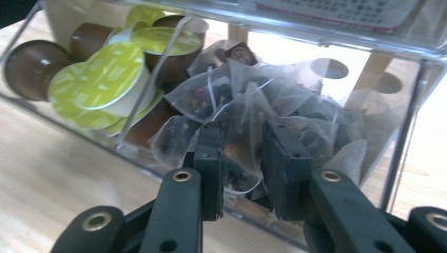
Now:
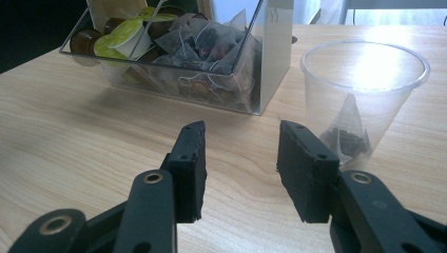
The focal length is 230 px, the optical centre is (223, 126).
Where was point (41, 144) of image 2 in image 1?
out of view
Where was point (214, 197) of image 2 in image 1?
out of view
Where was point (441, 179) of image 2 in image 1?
out of view
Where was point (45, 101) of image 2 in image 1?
out of view
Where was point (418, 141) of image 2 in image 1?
out of view
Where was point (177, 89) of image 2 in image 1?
hidden
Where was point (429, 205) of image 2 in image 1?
out of view
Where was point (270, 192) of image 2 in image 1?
out of view
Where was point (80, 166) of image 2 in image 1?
out of view
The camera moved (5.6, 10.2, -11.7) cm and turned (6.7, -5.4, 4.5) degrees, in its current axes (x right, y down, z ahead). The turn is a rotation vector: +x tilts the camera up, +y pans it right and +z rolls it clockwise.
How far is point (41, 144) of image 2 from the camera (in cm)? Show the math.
In image 1: out of view, so can't triangulate
Depth: about 28.3 cm
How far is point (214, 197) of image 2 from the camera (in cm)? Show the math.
In image 1: out of view, so can't triangulate
Depth: about 19.3 cm
